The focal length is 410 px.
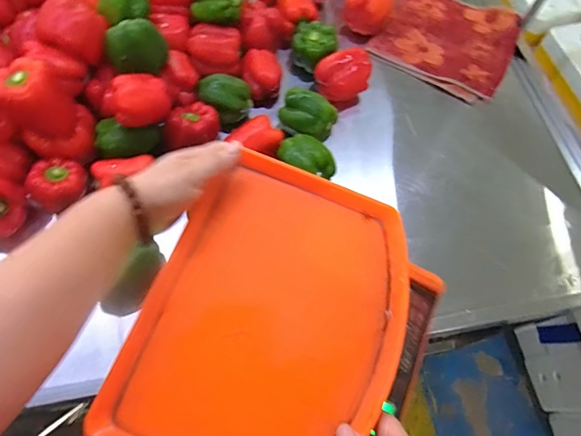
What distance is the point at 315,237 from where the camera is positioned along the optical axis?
407mm

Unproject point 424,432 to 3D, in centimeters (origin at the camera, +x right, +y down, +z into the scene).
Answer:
(39.2, 62.7, 124.1)

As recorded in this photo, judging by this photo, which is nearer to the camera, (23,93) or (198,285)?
(198,285)

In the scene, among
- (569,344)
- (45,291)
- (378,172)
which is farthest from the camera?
(569,344)

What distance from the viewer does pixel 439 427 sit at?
1.266 meters

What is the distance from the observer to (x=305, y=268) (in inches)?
15.82

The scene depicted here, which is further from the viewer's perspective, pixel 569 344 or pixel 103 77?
pixel 569 344

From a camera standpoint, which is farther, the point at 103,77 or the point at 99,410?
the point at 103,77

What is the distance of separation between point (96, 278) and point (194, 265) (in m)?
0.085

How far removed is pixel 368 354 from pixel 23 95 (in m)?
0.509

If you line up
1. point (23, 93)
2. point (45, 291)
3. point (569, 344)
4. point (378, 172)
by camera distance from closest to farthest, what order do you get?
point (45, 291), point (23, 93), point (378, 172), point (569, 344)

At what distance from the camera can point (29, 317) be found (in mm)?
303

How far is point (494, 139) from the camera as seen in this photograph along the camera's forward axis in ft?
2.485

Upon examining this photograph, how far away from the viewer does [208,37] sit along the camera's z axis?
0.690m

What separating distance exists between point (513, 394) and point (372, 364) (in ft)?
3.786

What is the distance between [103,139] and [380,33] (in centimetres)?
57.6

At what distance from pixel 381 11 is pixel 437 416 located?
1.142 metres

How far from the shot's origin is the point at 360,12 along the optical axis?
784 mm

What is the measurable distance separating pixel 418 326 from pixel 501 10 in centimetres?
76.2

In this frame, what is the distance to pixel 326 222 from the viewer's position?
16.08 inches

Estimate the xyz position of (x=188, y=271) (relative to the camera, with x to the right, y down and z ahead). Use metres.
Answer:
(-0.096, 0.050, 0.387)

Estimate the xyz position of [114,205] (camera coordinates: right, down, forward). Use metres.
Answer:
(-0.145, -0.011, 0.337)

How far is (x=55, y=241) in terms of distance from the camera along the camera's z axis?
312 mm
